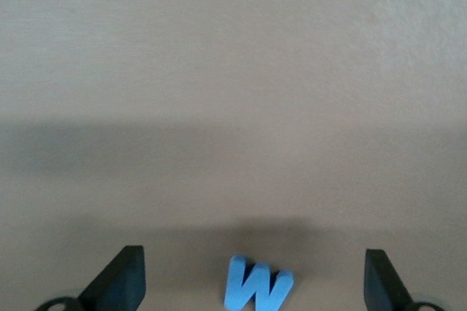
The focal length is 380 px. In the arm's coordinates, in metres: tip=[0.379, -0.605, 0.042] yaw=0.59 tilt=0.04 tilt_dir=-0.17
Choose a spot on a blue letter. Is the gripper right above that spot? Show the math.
Blue letter: at (240, 291)
Spot straight below the gripper: (258, 225)
Error right in the picture ≈ -0.010 m
Error up in the picture ≈ -0.035 m
Picture right, in the arm's axes = (cos(yaw), sin(yaw)) = (cos(0.59), sin(0.59)) = (0.831, 0.556)
Picture up, in the arm's axes = (-sin(yaw), cos(yaw)) = (-0.556, 0.831)
Move = error right × picture right + error up × picture up = -0.010 × (0.831, 0.556) + (-0.035) × (-0.556, 0.831) = (0.011, -0.035) m
Goal = tip + move = (0.379, -0.605) + (0.011, -0.035) = (0.390, -0.640) m
Length of the move = √(0.011² + (-0.035)²) = 0.037 m
Lined up (within 0.02 m)? 0.037 ≥ 0.02, so no
